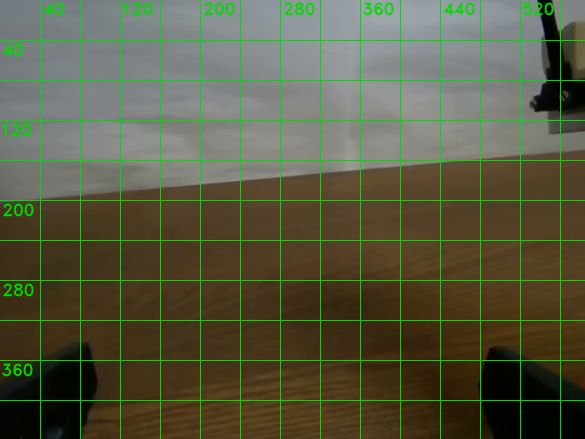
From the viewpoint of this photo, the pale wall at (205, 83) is 565 mm away.
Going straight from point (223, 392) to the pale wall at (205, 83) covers 425 mm.
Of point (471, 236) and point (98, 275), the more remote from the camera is point (471, 236).
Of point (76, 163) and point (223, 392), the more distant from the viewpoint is point (76, 163).
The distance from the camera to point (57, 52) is 500 mm.
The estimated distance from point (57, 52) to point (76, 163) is 152 mm.
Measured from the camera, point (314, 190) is 616 mm away.
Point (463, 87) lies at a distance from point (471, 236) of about 294 mm.
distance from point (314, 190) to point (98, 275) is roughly 325 mm
